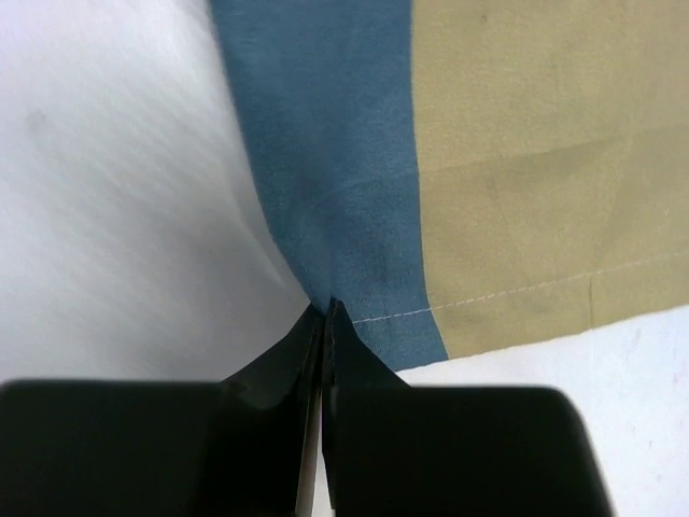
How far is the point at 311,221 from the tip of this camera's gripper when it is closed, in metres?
0.032

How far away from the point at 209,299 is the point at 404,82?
0.096 meters

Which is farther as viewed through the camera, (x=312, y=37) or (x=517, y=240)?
(x=517, y=240)

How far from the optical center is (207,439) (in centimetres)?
3.2

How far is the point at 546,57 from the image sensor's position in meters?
0.137

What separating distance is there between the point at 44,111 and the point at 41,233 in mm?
36

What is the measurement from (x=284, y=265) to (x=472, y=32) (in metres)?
0.096

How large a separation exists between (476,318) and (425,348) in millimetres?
23

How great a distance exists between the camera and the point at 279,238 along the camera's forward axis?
0.141 metres

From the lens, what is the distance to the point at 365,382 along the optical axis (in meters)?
0.079

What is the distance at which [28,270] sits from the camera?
13.0 cm

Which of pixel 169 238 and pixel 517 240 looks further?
pixel 517 240

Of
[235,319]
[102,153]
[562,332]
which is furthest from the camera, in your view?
[562,332]

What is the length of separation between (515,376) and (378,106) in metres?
0.120

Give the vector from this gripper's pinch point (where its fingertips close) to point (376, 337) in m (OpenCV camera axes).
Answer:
(0.018, 0.011, 0.009)

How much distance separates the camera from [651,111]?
0.147 metres

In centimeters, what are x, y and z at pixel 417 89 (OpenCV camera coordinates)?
(2.3, -5.6, 13.5)

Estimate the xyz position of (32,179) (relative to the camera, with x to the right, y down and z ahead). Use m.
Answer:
(-0.092, -0.025, 0.123)

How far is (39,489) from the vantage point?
2.9 centimetres

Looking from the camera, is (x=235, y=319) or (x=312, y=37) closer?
(x=312, y=37)

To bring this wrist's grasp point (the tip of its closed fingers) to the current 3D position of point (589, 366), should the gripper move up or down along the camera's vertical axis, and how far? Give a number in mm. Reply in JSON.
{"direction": "down", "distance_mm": 26}

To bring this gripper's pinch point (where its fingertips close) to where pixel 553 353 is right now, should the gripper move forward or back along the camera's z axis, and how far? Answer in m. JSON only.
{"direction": "forward", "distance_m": 0.023}

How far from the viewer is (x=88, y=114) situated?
12.1 cm

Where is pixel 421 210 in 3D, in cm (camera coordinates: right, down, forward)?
(2.7, -1.9, 14.7)

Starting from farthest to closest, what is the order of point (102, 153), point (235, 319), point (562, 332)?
point (562, 332), point (235, 319), point (102, 153)

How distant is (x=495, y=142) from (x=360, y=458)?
0.136 m

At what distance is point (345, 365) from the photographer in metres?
0.089
